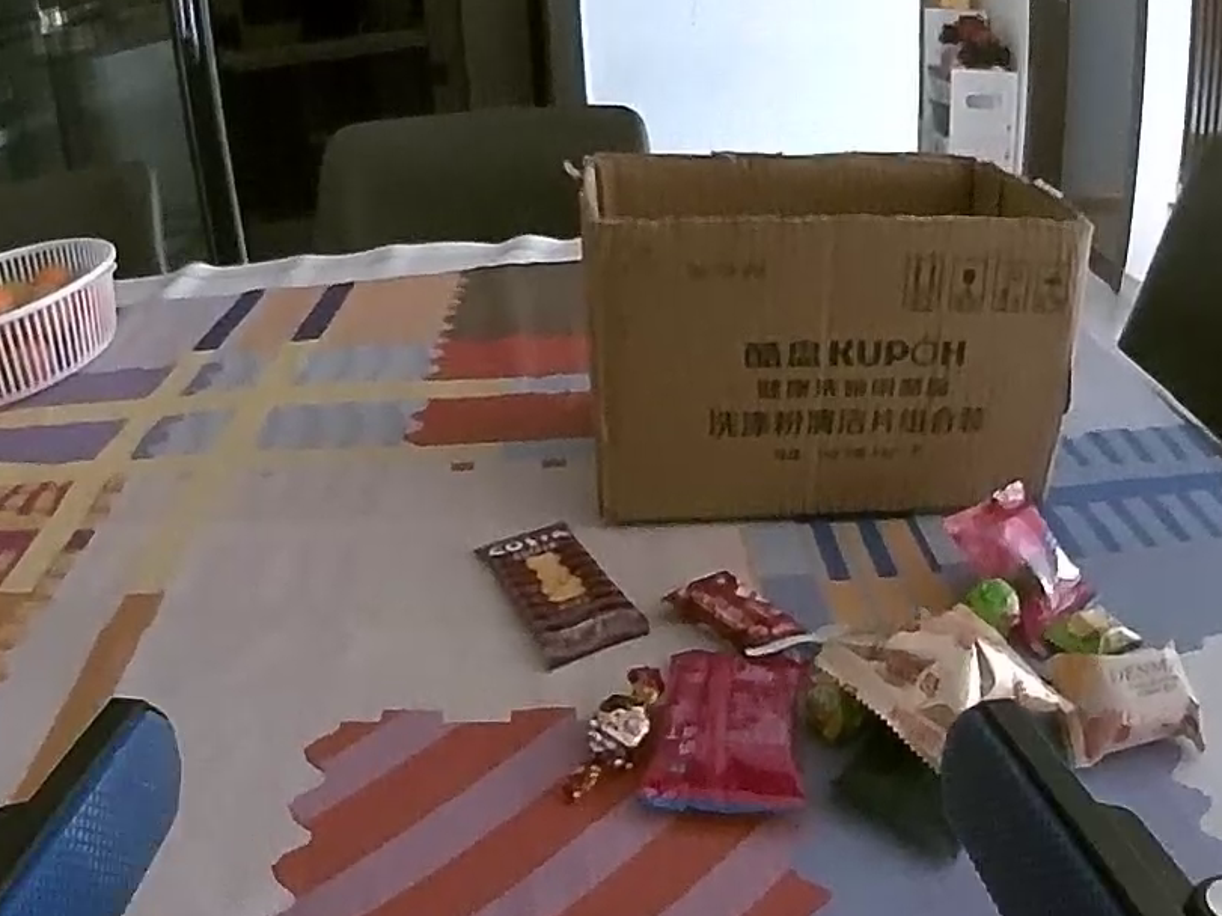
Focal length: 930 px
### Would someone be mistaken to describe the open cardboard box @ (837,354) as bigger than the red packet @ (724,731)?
No

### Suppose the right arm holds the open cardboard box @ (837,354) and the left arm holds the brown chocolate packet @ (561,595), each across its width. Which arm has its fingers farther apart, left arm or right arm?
Right arm

